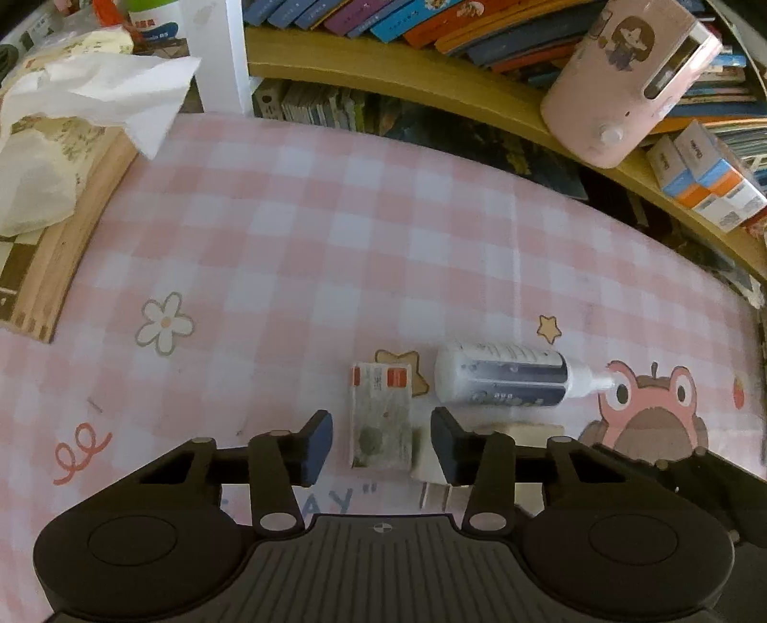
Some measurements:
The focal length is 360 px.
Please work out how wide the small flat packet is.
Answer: approximately 0.031 m
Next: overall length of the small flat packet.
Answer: approximately 0.055 m
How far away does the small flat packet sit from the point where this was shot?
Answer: approximately 0.176 m
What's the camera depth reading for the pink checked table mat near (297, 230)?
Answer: approximately 0.216 m
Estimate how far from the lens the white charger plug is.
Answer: approximately 0.167 m
